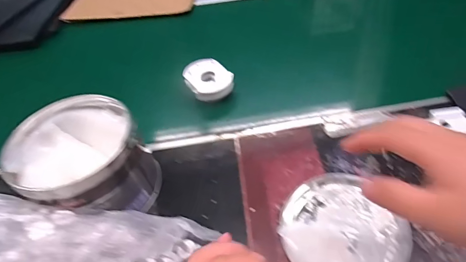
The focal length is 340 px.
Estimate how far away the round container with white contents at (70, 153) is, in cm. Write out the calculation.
Edges: (0, 166), (159, 166)
Actual span ≈ 18.4 cm
Span in the image = 159 - 0 = 159 px
Distance = focal length * actual span / span in the image = 340 * 18.4 / 159 = 39.3 cm
